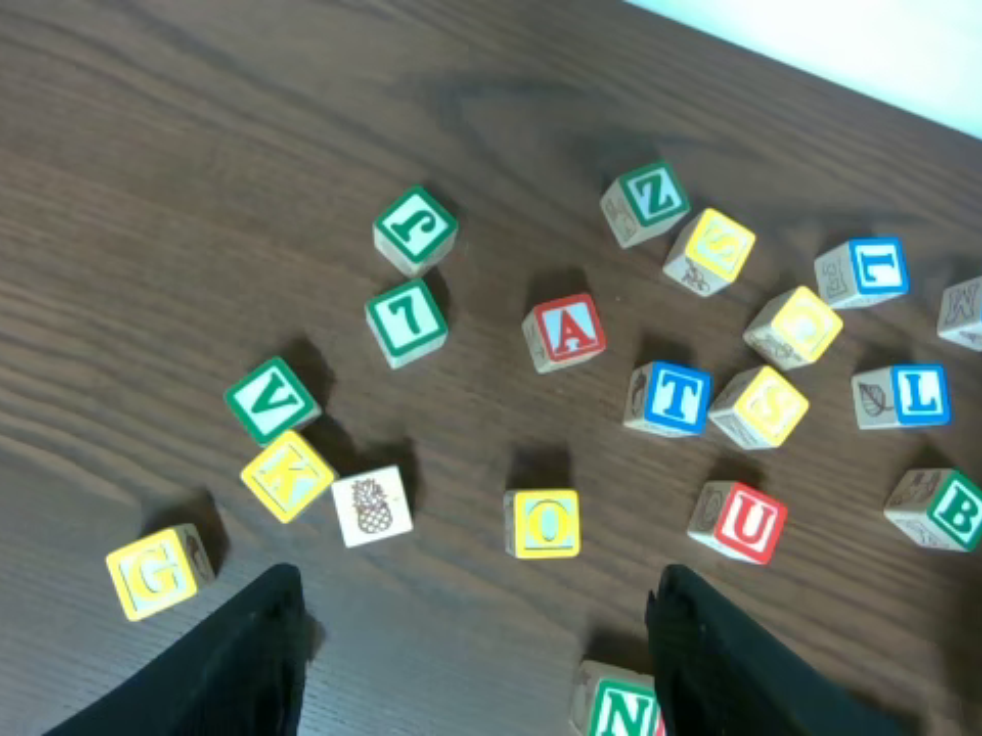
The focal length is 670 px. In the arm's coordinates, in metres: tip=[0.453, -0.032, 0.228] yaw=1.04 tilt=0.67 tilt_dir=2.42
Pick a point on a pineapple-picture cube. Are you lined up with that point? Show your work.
Pineapple-picture cube: pixel (371, 499)
Spot straight below the gripper: (402, 533)
Offset right in the picture ≈ -0.014 m
Offset up in the picture ≈ 0.015 m
Picture right, in the arm's axes = (cos(yaw), sin(yaw)) = (cos(1.04), sin(1.04)) = (0.506, 0.862)
Picture up, in the arm's axes = (-sin(yaw), cos(yaw)) = (-0.862, 0.506)
Move = offset right · picture right + offset up · picture up = -0.014 · (0.506, 0.862) + 0.015 · (-0.862, 0.506) = (-0.020, -0.004) m
New position = tip + move = (0.453, -0.032) + (-0.020, -0.004) = (0.433, -0.036) m
Length of the move = √((-0.020)² + (-0.004)²) = 0.02040 m
Lined up (within 0.02 m)? 0.02040 ≥ 0.02, so no
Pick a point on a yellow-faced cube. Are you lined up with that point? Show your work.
Yellow-faced cube: pixel (289, 477)
Spot straight below the gripper: (402, 533)
Offset right in the picture ≈ -0.050 m
Offset up in the picture ≈ 0.024 m
Picture right, in the arm's axes = (cos(yaw), sin(yaw)) = (cos(1.04), sin(1.04)) = (0.506, 0.862)
Picture up, in the arm's axes = (-sin(yaw), cos(yaw)) = (-0.862, 0.506)
Move = offset right · picture right + offset up · picture up = -0.050 · (0.506, 0.862) + 0.024 · (-0.862, 0.506) = (-0.046, -0.031) m
New position = tip + move = (0.453, -0.032) + (-0.046, -0.031) = (0.407, -0.063) m
Length of the move = √((-0.046)² + (-0.031)²) = 0.055 m
Lined up (within 0.02 m)? 0.055 ≥ 0.02, so no
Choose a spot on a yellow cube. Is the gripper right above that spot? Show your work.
Yellow cube: pixel (792, 330)
Spot straight below the gripper: (402, 533)
Offset right in the picture ≈ 0.192 m
Offset up in the picture ≈ 0.100 m
Picture right, in the arm's axes = (cos(yaw), sin(yaw)) = (cos(1.04), sin(1.04)) = (0.506, 0.862)
Picture up, in the arm's axes = (-sin(yaw), cos(yaw)) = (-0.862, 0.506)
Move = offset right · picture right + offset up · picture up = 0.192 · (0.506, 0.862) + 0.100 · (-0.862, 0.506) = (0.011, 0.216) m
New position = tip + move = (0.453, -0.032) + (0.011, 0.216) = (0.464, 0.184) m
Length of the move = √(0.011² + 0.216²) = 0.216 m
Lined up (within 0.02 m)? 0.216 ≥ 0.02, so no
